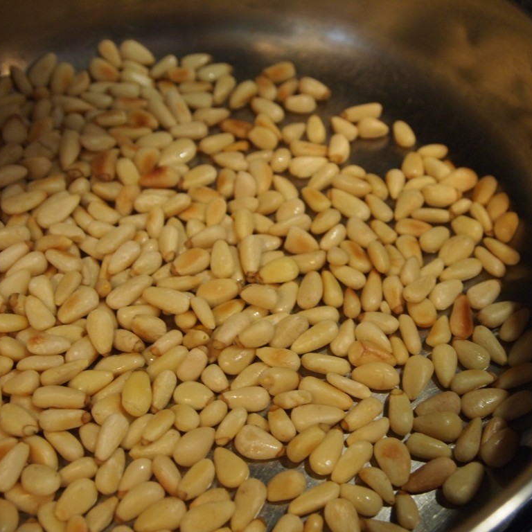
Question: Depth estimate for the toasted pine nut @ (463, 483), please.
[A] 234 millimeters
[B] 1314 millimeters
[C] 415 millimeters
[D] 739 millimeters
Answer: A

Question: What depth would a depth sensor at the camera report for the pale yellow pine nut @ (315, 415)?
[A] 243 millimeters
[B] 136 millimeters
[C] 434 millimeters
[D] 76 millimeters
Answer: A

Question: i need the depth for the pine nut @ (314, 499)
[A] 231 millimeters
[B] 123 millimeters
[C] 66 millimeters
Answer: A

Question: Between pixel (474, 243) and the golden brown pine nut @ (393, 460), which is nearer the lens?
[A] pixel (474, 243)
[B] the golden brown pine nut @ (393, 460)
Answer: B

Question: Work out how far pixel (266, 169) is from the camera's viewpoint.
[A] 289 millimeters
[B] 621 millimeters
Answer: A

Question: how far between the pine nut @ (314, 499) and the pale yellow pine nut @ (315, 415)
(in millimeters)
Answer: 20 millimeters

